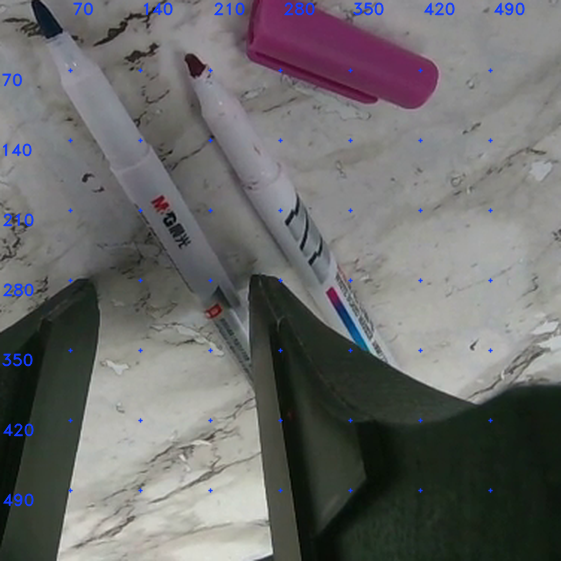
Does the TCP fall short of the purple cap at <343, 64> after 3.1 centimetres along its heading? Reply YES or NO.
NO.
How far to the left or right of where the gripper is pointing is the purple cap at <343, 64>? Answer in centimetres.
Right 3.5 centimetres.
